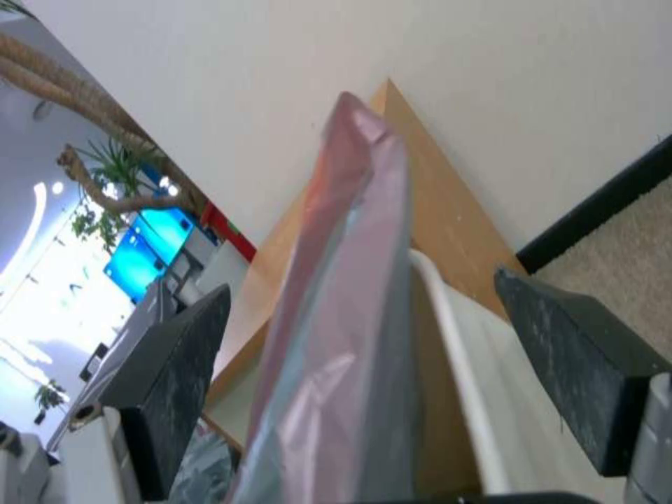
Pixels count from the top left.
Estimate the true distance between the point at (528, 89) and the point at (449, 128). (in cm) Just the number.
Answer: 14.2
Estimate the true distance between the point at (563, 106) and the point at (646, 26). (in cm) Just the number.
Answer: 13.5
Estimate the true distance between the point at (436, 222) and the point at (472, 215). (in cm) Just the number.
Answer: 18.8
